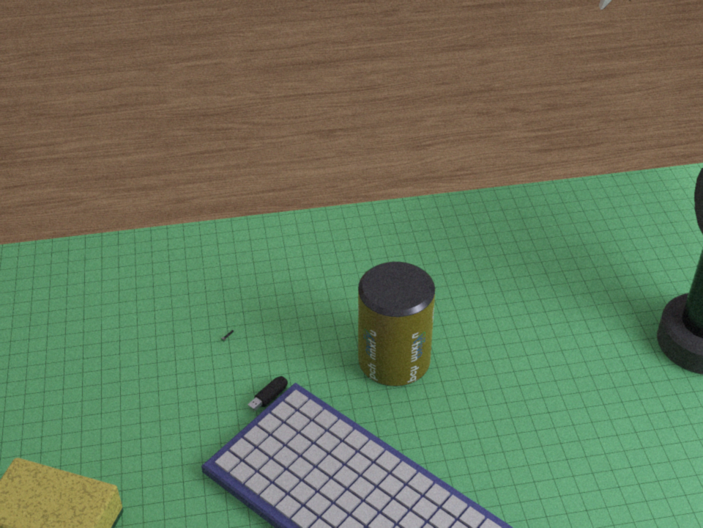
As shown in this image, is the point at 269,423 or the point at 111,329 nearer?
the point at 269,423

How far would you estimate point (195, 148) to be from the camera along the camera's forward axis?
2.878 meters

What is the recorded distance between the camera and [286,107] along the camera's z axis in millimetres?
3015

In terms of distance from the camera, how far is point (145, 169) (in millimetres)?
2814

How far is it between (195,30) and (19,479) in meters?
2.580

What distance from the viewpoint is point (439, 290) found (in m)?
1.147

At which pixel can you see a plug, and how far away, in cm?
[268,393], 102.8 cm

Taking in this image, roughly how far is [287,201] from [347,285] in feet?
5.181

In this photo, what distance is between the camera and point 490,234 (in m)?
1.213

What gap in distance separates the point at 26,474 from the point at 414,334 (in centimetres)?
37.6

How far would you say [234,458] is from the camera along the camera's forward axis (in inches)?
38.06

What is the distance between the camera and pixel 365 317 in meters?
0.997

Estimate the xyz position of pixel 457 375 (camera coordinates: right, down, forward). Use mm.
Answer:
(108, 113, 1060)

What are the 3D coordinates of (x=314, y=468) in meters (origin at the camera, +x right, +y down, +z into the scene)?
(-0.034, 0.188, 0.962)

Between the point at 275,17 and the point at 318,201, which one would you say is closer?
the point at 318,201

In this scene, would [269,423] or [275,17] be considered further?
[275,17]

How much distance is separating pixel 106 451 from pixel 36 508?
105 millimetres

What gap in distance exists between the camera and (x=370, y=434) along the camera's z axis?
98.9cm
